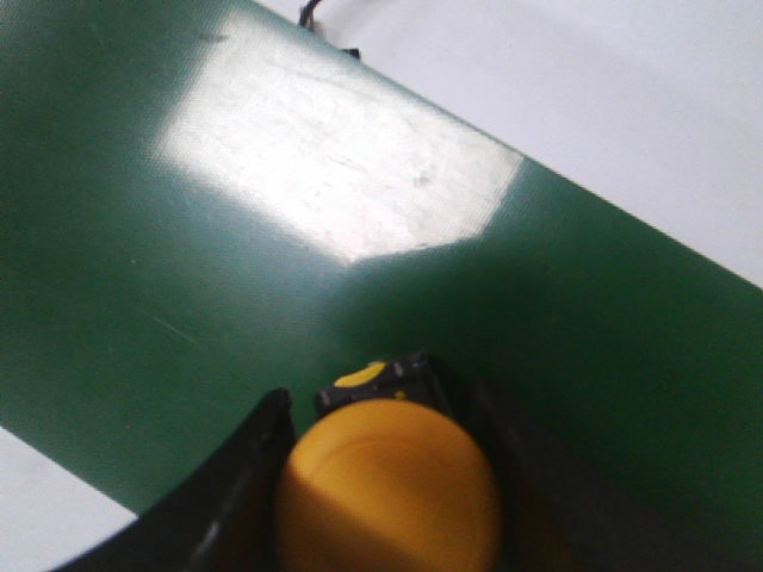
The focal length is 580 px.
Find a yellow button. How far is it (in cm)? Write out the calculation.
Position in the image: (388, 489)
Edges: (280, 485), (495, 485)
Apparent size = 495 - 280 = 215 px
True size ~ 3.5 cm
Distance = focal length * true size / apparent size = 580 * 3.5 / 215 = 9.4 cm
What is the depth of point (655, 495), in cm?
15.9
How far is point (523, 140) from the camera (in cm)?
23.3
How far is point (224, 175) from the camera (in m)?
0.170
